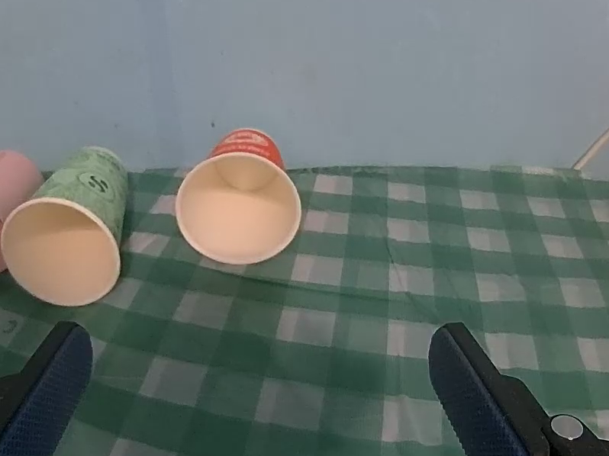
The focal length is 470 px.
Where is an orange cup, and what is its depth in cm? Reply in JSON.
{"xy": [236, 203], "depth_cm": 37.5}
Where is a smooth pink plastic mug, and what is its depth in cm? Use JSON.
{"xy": [7, 179], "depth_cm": 35.4}
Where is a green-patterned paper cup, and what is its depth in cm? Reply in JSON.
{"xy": [62, 237], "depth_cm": 33.0}
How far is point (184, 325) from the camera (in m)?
0.302
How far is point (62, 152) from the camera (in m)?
0.487
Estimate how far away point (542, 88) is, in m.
0.386
